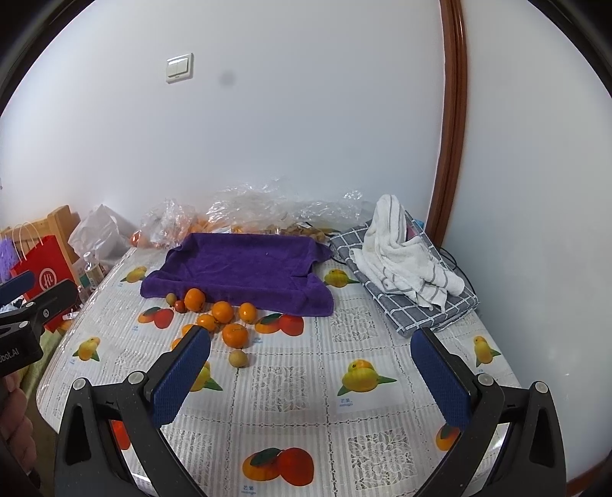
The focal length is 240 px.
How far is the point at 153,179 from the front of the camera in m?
0.607

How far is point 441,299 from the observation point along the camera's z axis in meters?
0.396

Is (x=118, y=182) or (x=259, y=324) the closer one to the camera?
(x=259, y=324)

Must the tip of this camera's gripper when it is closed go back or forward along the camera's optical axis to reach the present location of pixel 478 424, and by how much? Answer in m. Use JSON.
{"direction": "back", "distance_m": 0.087}

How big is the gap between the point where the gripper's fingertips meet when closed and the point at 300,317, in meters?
0.286

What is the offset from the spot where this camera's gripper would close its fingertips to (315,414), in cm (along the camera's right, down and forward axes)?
(0.6, 16.1, 12.7)

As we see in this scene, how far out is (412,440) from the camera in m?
0.215

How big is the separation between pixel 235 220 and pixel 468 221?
64.9 centimetres

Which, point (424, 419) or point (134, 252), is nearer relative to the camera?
point (424, 419)

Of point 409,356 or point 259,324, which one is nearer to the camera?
point 409,356

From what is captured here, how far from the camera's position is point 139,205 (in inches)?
25.59

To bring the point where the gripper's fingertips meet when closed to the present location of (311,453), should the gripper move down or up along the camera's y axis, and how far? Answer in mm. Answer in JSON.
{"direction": "down", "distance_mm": 192}

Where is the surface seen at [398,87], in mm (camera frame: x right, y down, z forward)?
(246, -483, 495)

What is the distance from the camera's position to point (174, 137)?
0.545 metres

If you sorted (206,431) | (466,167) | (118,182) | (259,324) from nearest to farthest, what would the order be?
(206,431), (259,324), (466,167), (118,182)

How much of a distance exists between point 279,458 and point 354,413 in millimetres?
115

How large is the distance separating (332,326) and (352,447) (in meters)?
0.209

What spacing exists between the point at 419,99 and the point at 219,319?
2.453ft

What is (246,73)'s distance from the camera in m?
0.470

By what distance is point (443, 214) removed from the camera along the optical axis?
25.68 inches

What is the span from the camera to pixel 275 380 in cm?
30.0

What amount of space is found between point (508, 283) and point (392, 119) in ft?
1.723

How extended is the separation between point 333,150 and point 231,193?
0.310 metres

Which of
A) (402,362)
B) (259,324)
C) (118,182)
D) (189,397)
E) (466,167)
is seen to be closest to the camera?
(189,397)

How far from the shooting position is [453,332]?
1.224ft

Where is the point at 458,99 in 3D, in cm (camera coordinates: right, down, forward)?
(42.9, -46.5, 46.4)

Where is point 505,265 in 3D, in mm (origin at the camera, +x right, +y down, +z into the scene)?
(456, 13, 411)
